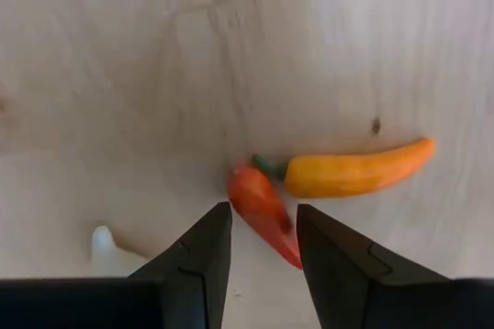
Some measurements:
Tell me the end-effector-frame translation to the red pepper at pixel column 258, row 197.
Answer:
left by 0.3 cm / up by 1.0 cm / back by 0.4 cm
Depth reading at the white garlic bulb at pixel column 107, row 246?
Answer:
12.2 cm
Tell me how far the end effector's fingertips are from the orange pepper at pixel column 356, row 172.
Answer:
3.5 cm
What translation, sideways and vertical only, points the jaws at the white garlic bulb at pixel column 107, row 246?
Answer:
left by 6.4 cm / down by 1.8 cm
